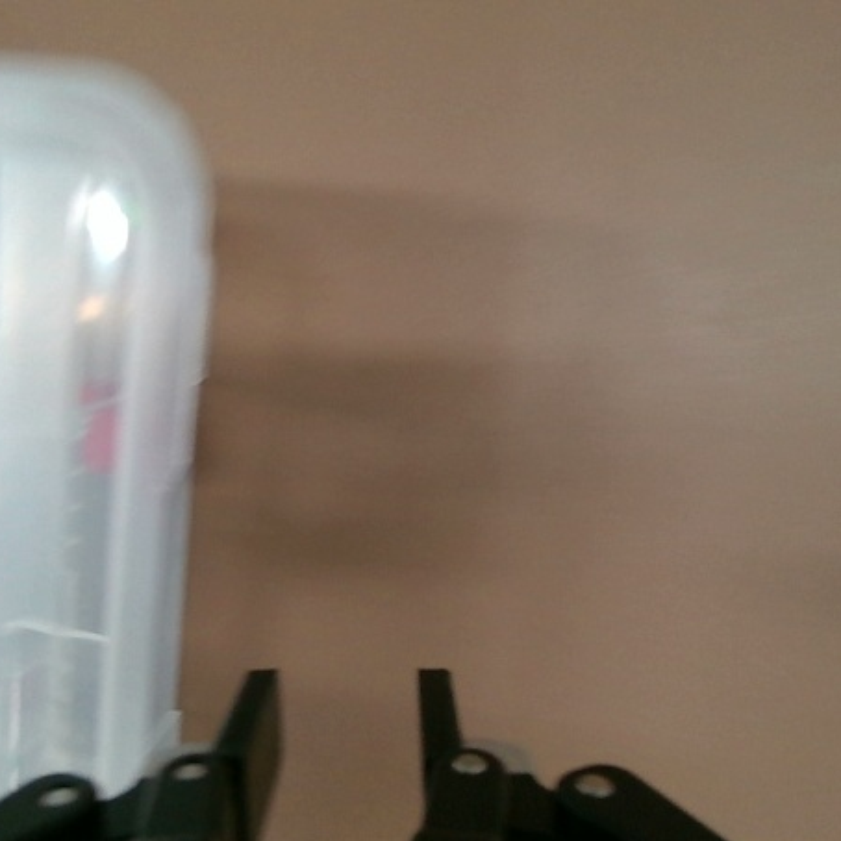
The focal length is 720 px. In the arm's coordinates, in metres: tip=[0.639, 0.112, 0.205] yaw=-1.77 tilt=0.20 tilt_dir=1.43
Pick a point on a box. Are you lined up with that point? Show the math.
Box: pixel (4, 212)
Going straight down, the gripper lands at: (447, 516)
Error right in the picture ≈ -0.220 m
Error up in the picture ≈ 0.155 m
Picture right, in the arm's axes = (cos(yaw), sin(yaw)) = (cos(-1.77), sin(-1.77)) = (-0.198, -0.980)
Picture up, in the arm's axes = (-sin(yaw), cos(yaw)) = (0.980, -0.198)
Move = error right * picture right + error up * picture up = -0.220 * (-0.198, -0.980) + 0.155 * (0.980, -0.198) = (0.195, 0.185) m
Target = tip + move = (0.639, 0.112) + (0.195, 0.185) = (0.834, 0.297) m
Distance to move = sqrt(0.195^2 + 0.185^2) = 0.269 m
Lined up (within 0.02 m)? 0.269 >= 0.02, so no
